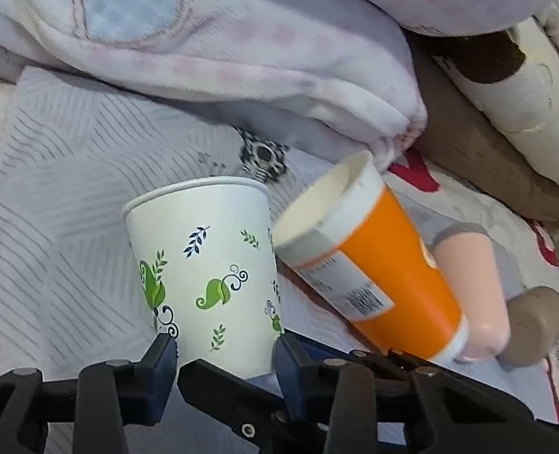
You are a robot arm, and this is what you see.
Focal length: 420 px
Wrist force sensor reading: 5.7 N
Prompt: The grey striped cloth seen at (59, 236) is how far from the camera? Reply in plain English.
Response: Judging by eye, the grey striped cloth seen at (59, 236) is 7 inches from the camera.

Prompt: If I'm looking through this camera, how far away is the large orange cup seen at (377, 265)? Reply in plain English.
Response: The z-distance from the camera to the large orange cup seen at (377, 265) is 9 inches.

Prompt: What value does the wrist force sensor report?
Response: 5.7 N

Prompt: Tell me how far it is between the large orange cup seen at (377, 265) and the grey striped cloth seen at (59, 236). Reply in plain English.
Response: A string stretched from the large orange cup seen at (377, 265) to the grey striped cloth seen at (59, 236) would measure 6 inches.

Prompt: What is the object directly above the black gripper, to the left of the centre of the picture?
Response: A white cup with leaf patterns

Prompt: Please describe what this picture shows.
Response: A black gripper is positioned at several cups of different colours lying on a pale textured cloth, with patterned fabric behind them.

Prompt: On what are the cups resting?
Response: A pale grey-blue textured cloth

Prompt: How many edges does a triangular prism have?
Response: A triangular prism has nine edges.

